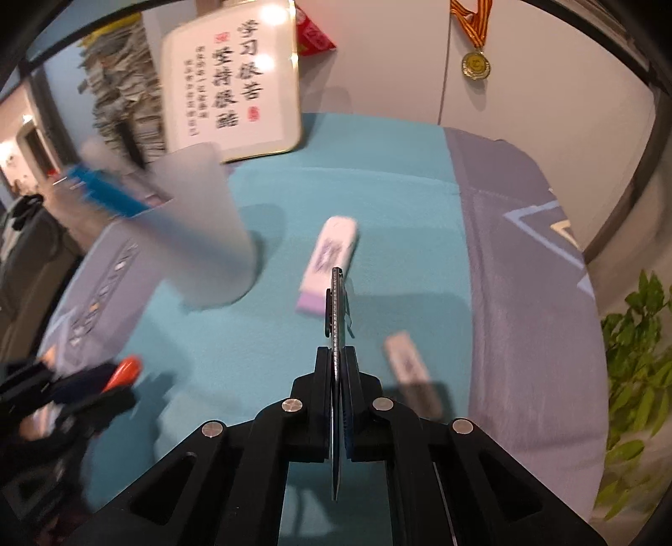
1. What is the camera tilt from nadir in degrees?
~36°
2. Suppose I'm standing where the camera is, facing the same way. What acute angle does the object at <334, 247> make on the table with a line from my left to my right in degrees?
~73°
